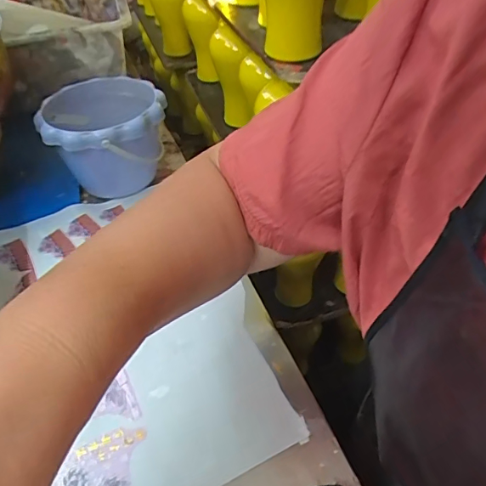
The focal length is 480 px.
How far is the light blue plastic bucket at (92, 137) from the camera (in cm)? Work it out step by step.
Endpoints: (32, 120), (163, 120)
True size ≈ 17.9 cm
Apparent size = 163 − 32 = 131 px
Distance from the camera = focal length × true size ÷ apparent size = 480 × 17.9 ÷ 131 = 65.6 cm
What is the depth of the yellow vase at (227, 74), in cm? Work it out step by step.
Endpoints: (221, 19), (243, 126)
True size ≈ 20.4 cm
Apparent size = √((243 − 221)² + (126 − 19)²) = 109 px
Distance from the camera = focal length × true size ÷ apparent size = 480 × 20.4 ÷ 109 = 89.8 cm
